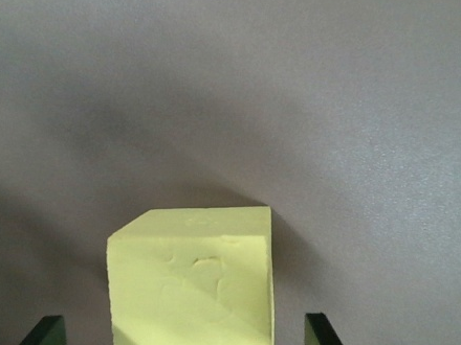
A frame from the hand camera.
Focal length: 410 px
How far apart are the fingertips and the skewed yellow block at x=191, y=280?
2.1 cm
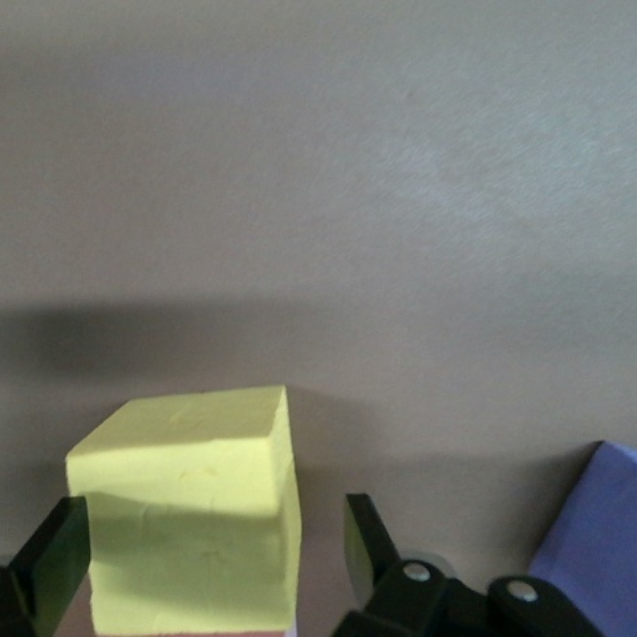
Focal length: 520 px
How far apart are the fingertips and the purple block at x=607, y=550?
12.3 cm
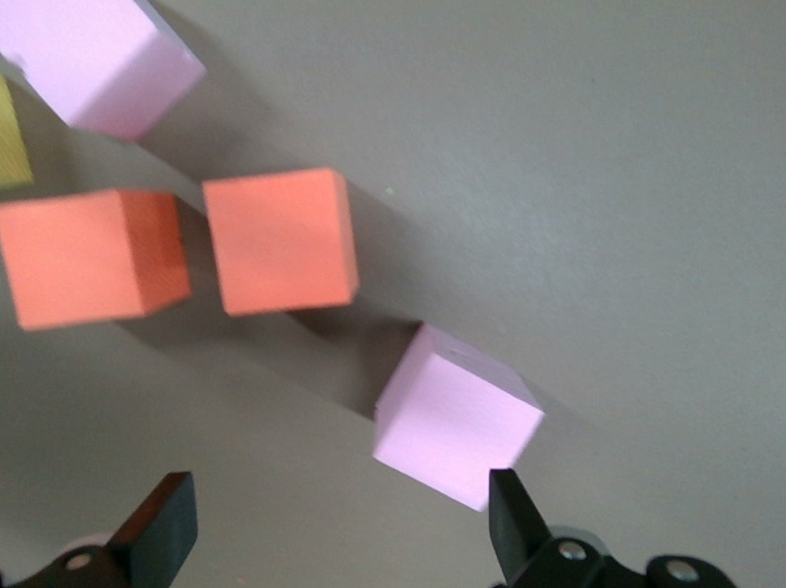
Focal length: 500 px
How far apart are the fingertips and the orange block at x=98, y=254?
16.1 cm
